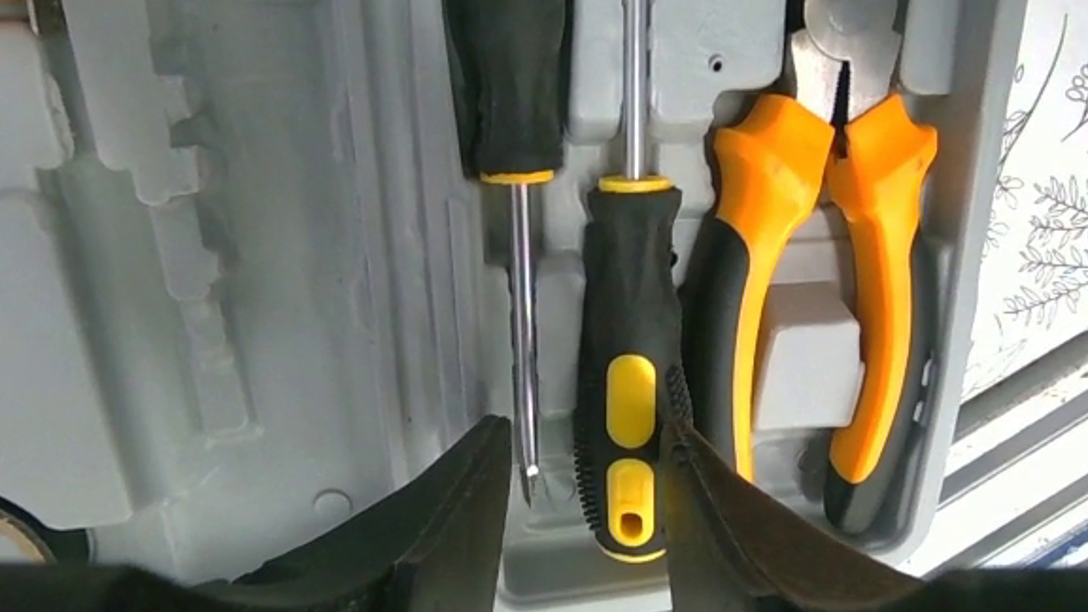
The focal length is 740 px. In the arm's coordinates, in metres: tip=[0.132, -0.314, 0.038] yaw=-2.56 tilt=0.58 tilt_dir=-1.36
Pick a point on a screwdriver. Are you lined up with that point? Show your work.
Screwdriver: at (624, 348)
Where the gripper would land: (573, 415)
Gap right in the picture ≈ 0.010 m
Gap up in the picture ≈ 0.015 m
Picture right, in the arm's axes = (cos(yaw), sin(yaw)) = (cos(-2.56), sin(-2.56)) = (-0.836, -0.549)
Picture up, in the arm's axes = (-sin(yaw), cos(yaw)) = (0.549, -0.836)
Move = gap right × picture right + gap up × picture up = 0.010 × (-0.836, -0.549) + 0.015 × (0.549, -0.836) = (0.000, -0.018) m
Goal = tip + move = (0.132, -0.314) + (0.000, -0.018) = (0.132, -0.332) m
Distance to move = √(0.000² + (-0.018)²) = 0.018 m
Lined up (within 0.02 m)? 0.018 < 0.02, so yes
